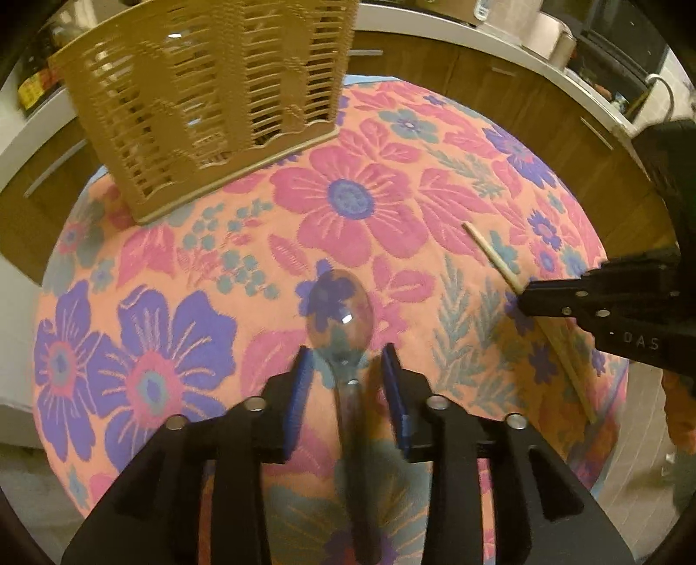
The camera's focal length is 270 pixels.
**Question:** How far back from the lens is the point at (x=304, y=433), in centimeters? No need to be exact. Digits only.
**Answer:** 11

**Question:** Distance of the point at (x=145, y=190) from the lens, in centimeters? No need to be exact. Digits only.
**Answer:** 13

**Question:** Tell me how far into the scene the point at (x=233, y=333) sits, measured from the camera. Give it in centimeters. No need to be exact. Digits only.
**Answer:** 13

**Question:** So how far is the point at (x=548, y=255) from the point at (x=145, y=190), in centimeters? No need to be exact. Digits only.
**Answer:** 32

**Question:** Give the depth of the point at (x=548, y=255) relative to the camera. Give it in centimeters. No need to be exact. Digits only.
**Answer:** 18

